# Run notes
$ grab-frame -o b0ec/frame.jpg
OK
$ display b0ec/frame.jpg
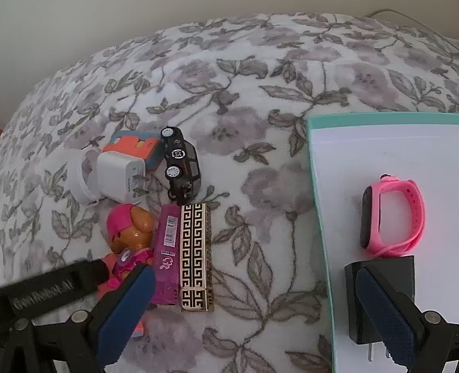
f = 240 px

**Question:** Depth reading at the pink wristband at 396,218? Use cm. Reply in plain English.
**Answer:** The pink wristband at 396,218 sits about 15 cm away.

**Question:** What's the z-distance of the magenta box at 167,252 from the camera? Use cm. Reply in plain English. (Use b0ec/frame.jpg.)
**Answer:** Close to 17 cm.

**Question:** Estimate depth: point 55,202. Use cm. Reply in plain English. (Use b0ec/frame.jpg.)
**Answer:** I'd say 25 cm.

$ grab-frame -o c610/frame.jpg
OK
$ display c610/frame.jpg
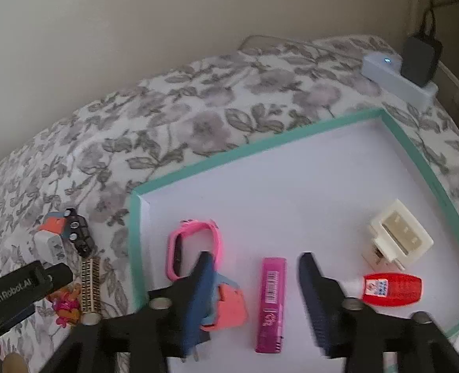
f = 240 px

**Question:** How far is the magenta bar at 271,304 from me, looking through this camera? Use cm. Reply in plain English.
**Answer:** 17 cm.

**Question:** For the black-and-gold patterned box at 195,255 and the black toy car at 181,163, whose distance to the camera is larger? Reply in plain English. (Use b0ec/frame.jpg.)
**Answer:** Farther: the black toy car

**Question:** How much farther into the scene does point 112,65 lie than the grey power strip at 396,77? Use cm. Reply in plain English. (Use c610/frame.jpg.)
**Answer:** Estimated 20 cm.

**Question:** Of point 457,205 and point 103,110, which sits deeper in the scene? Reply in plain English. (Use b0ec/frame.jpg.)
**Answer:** Probably point 103,110.

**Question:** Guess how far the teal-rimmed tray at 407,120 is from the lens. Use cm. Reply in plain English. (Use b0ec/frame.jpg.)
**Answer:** About 16 cm from the camera.

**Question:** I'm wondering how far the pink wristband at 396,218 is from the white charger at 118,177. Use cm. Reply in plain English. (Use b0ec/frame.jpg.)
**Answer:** About 23 cm, straight-line.

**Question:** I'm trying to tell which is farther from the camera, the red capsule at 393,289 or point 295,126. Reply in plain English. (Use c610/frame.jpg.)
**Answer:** The more distant is point 295,126.

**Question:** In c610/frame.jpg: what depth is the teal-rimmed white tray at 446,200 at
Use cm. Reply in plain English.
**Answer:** The camera is 15 cm from the teal-rimmed white tray at 446,200.

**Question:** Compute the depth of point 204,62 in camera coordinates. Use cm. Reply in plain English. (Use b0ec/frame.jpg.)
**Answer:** Looks like 30 cm.

